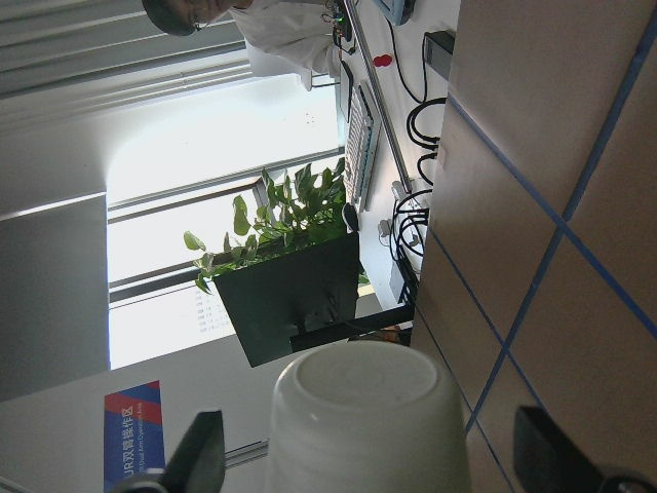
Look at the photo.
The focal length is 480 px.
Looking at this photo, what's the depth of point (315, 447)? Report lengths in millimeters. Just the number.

160

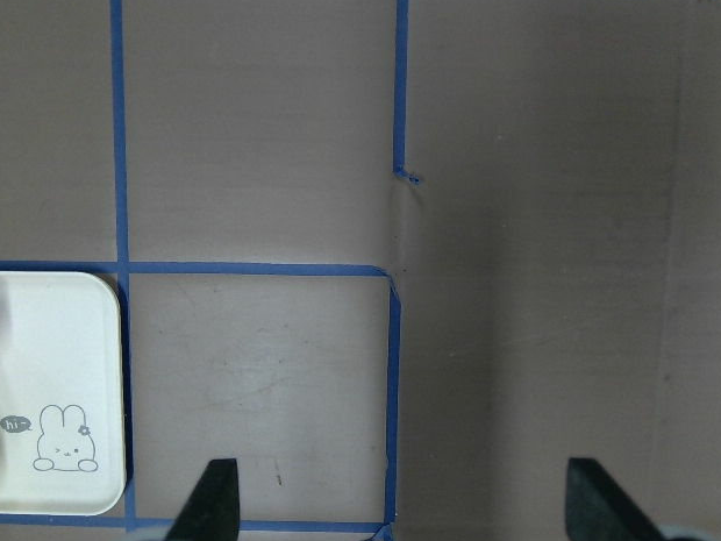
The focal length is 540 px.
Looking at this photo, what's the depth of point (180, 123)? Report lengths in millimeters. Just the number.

464

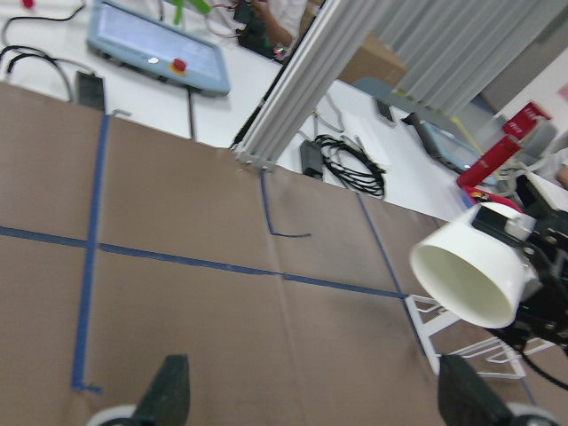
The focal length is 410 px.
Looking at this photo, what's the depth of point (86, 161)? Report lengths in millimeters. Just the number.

520

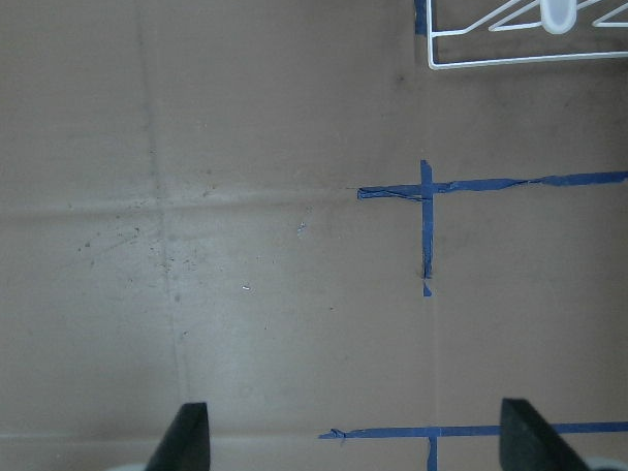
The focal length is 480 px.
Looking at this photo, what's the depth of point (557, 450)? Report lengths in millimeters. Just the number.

113

